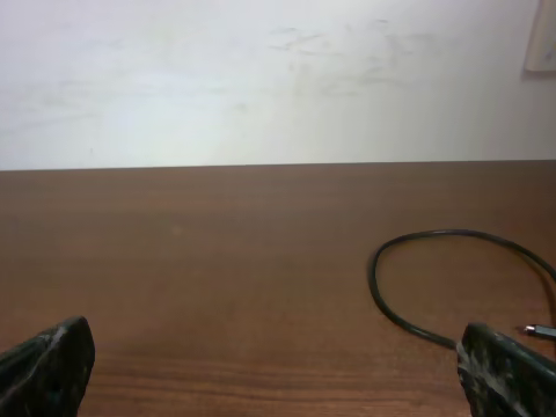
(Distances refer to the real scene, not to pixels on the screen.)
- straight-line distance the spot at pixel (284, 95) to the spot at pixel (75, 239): 35.2 cm
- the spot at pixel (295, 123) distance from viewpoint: 59.5 cm
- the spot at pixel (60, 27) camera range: 54.5 cm
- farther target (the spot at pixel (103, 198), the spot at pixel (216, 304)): the spot at pixel (103, 198)
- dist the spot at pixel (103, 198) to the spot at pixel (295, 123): 31.3 cm
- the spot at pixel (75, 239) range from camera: 46.1 cm
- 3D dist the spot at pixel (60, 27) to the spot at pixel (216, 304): 48.0 cm
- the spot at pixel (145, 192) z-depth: 56.4 cm
